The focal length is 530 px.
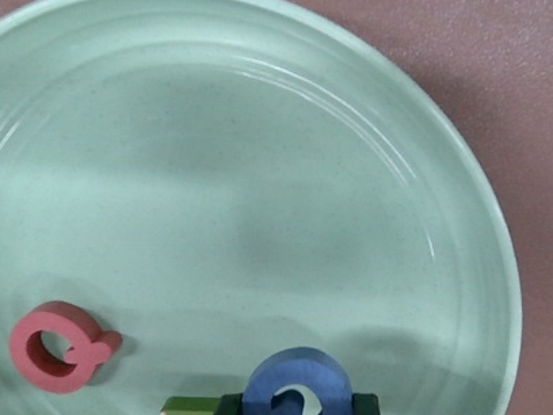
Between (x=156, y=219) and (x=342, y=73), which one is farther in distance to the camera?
(x=156, y=219)

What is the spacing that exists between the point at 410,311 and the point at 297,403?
0.05 m

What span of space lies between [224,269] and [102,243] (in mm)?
42

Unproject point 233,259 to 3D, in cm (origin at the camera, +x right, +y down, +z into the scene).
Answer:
(-1.4, 1.7, 17.5)

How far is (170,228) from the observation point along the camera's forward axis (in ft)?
0.58

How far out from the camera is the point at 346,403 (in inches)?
5.73

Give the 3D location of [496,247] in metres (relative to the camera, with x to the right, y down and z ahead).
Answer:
(0.059, 0.011, 0.134)

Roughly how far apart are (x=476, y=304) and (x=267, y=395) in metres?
0.07

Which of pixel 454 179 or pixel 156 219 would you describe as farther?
pixel 156 219

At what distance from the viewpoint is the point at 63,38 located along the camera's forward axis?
154 mm

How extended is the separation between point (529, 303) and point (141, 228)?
0.13m

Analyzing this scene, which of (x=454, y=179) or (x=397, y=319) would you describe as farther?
(x=397, y=319)

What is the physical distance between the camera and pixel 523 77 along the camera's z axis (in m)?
0.15

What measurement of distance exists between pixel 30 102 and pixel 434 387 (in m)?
0.16

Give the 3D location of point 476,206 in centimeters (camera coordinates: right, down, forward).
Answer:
(5.3, 0.0, 13.5)

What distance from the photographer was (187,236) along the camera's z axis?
177mm

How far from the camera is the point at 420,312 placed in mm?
164

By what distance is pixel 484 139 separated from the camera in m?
0.15

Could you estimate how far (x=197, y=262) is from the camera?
0.18 meters

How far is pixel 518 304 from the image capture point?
0.443 ft
